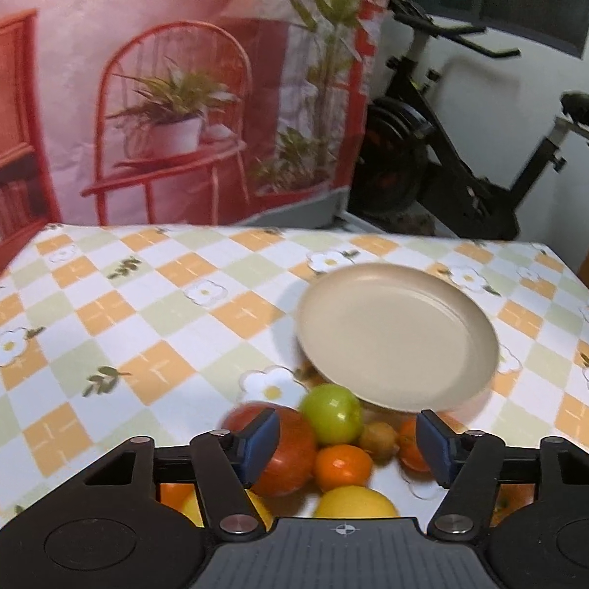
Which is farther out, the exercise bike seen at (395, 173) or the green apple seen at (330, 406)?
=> The exercise bike
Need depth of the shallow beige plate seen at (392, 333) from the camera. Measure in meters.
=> 0.351 m
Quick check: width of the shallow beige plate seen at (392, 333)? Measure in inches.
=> 7.5 in
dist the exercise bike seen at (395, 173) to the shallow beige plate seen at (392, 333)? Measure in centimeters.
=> 112.0 cm
